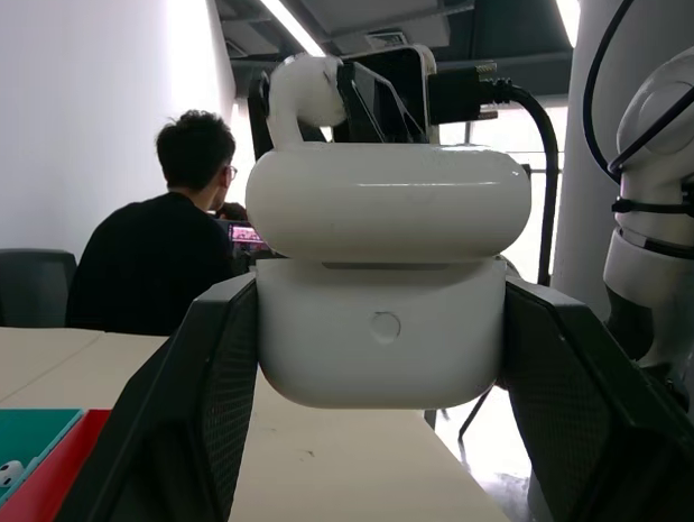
Operator: Report the depth value at the spot at (427, 402). No need to be exact.
Robot: 0.08m.
Operator: is the case at (382, 277) further away than 0.04m from cam
Robot: Yes.
Operator: At what distance from the camera does the spot at (413, 298) appear? No need to be exact.
Robot: 0.08m.
Operator: Tell me which of the spot at (549, 346) and the spot at (418, 117) is more distant from the lens.
Robot: The spot at (418, 117).
Operator: Calculate the distance from the case at (382, 277) to the spot at (549, 346). No need to be exact.
Robot: 0.03m.
